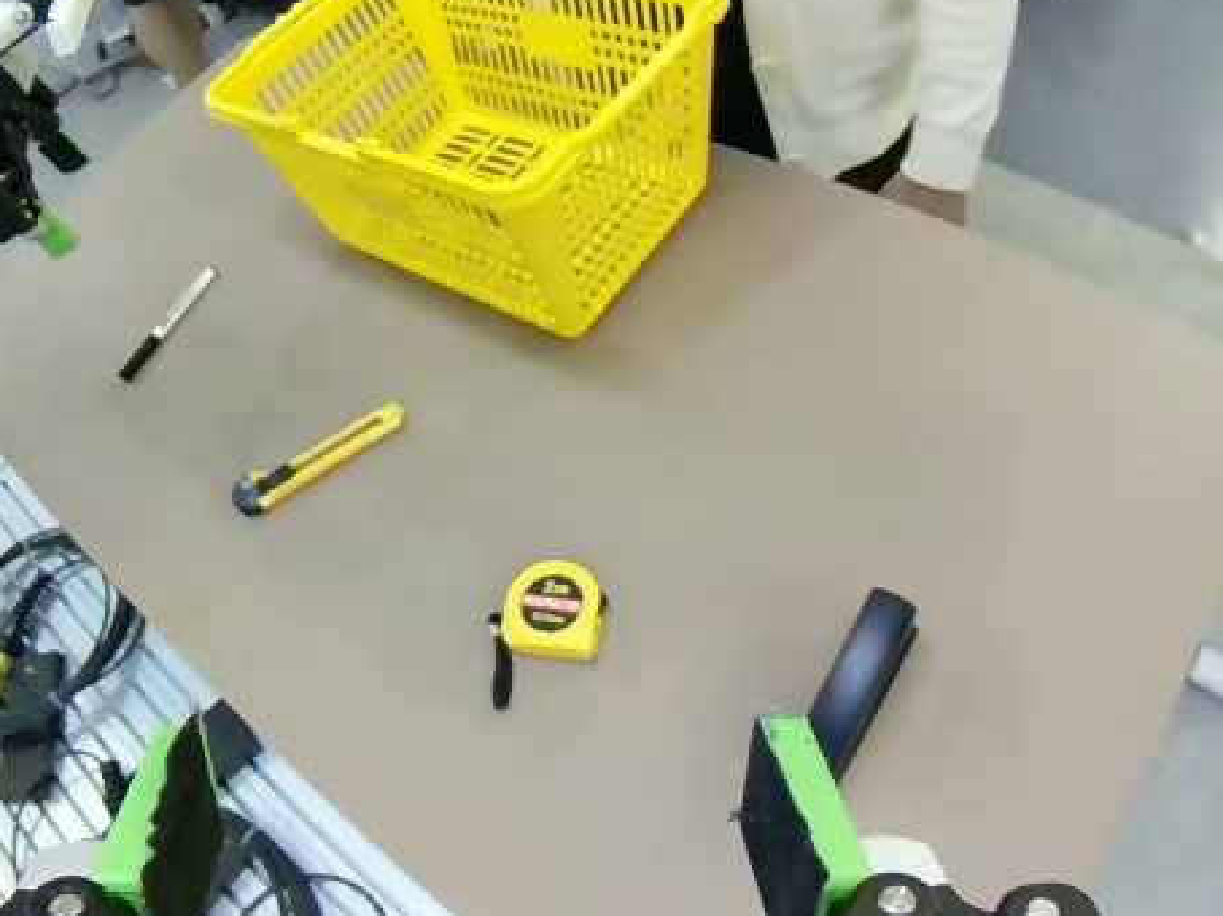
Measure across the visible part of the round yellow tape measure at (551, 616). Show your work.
Real size ≈ 7.4 cm
Endpoints: (496, 648), (600, 590)
Size in pixels = √((600 - 496)² + (648 - 590)²) = 119 px
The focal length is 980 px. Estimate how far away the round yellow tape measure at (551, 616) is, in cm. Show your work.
Depth = focal length × real size / size in pixels = 980 × 7.4 / 119 = 60.9 cm
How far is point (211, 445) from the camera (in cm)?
78.1
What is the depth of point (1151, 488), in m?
0.514
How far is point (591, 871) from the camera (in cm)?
50.8
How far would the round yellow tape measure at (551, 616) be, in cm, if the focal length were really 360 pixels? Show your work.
Depth = focal length × real size / size in pixels = 360 × 7.4 / 119 = 22.4 cm
